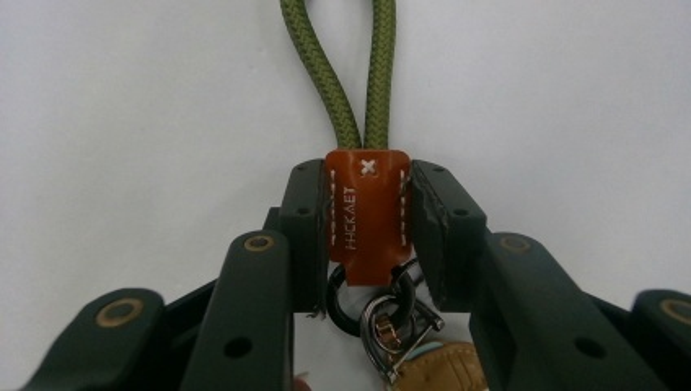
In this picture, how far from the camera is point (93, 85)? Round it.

4 inches

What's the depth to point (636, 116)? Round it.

5 inches

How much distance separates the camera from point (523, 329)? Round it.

2 inches

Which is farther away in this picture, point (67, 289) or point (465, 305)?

point (67, 289)

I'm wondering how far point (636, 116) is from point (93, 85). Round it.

7 inches

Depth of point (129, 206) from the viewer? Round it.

5 inches

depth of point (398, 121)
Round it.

5 inches

